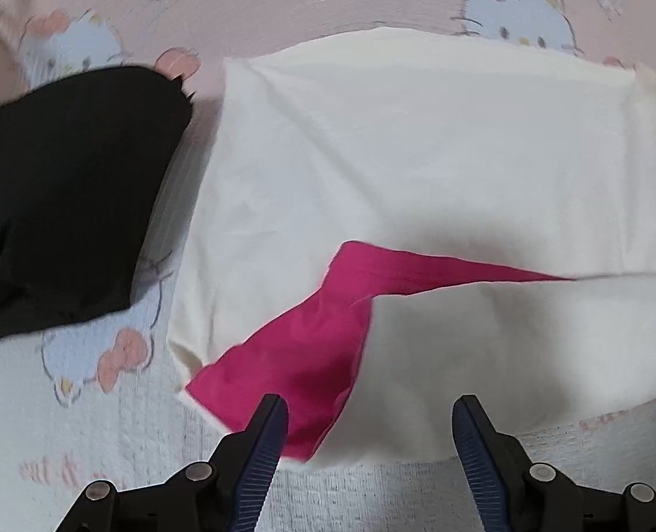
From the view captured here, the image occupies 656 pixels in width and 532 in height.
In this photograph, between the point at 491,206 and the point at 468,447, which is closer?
the point at 468,447

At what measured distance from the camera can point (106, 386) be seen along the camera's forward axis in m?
0.191

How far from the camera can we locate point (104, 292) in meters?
0.206

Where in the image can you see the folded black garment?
[51, 211]

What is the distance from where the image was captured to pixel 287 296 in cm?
20.5

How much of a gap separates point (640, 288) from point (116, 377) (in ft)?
1.108

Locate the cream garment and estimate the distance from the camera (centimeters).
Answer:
(433, 152), 26.0 centimeters

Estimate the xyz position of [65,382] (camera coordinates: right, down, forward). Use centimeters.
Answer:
(-18.7, 7.3, 19.5)

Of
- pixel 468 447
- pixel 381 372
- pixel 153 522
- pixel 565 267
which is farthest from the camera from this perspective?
pixel 565 267

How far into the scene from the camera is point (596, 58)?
13.02 inches

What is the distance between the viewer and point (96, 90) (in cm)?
20.7

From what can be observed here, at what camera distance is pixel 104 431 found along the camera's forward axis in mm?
175

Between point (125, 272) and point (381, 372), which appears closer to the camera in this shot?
point (381, 372)

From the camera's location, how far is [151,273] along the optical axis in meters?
0.232

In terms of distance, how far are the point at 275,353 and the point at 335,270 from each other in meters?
0.059

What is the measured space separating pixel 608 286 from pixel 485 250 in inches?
3.26

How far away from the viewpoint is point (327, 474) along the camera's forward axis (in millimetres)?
157

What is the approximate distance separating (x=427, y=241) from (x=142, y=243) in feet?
0.639

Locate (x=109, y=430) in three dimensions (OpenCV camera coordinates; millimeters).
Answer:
(-138, 95, 175)
